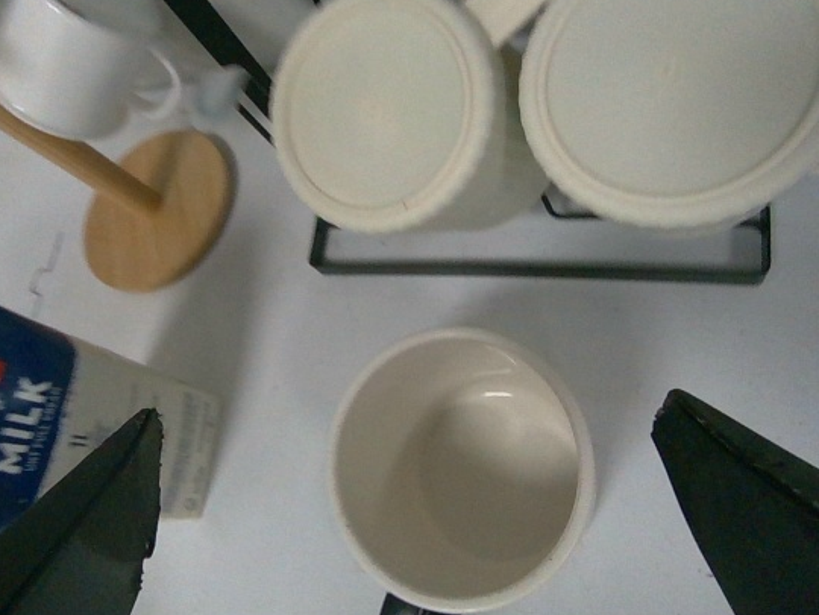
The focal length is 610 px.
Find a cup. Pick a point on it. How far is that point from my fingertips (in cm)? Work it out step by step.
Where the fingertips would meet: at (382, 411), depth ≈ 10.0 cm
Cup: at (463, 468), depth ≈ 27.9 cm
Ahead = object depth − fingertip depth = 27.9 − 10.0 = 17.9 cm
Right of the fingertips ≈ 5.2 cm
Down from the fingertips ≈ 6.7 cm
Straight-line distance = √(ahead² + right² + down²) = √(17.9² + 5.2² + 6.7²) = 19.8 cm
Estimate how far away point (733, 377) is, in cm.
24.9
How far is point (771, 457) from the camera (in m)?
0.079
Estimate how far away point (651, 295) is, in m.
0.273
